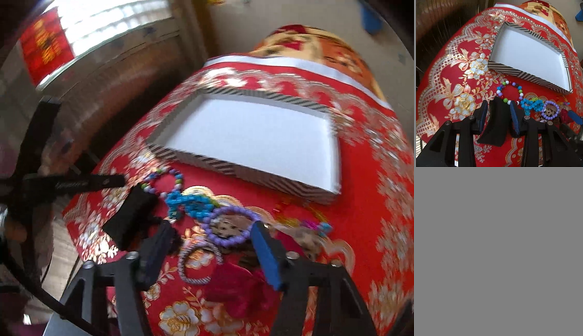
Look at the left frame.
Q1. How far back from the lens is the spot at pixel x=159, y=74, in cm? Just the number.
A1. 53.5

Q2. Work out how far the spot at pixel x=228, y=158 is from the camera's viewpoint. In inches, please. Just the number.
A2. 10.4

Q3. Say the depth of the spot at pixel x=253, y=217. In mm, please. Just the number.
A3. 190

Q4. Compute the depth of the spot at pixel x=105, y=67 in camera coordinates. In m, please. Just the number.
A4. 0.332

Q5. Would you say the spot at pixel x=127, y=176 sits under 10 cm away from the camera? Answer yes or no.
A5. No

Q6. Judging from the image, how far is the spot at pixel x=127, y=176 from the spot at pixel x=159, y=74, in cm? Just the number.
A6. 50.3

